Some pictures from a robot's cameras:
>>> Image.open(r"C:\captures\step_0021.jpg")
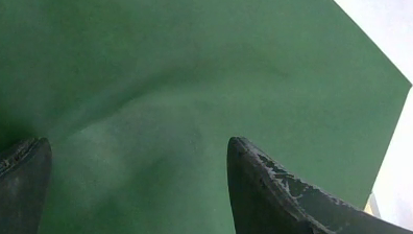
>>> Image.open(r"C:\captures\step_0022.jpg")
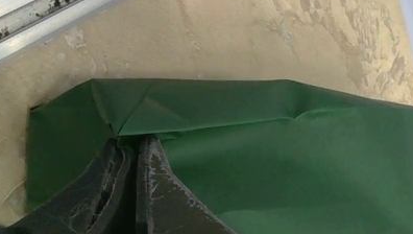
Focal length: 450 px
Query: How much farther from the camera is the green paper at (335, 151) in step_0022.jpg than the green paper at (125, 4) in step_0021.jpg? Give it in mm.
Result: 50 millimetres
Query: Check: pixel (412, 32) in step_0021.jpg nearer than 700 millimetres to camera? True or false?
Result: true
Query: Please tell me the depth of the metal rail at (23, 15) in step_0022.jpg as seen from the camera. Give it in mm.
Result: about 207 millimetres
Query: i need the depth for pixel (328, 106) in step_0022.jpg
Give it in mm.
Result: about 203 millimetres
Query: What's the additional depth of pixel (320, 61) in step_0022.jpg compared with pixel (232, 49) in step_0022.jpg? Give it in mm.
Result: about 54 millimetres
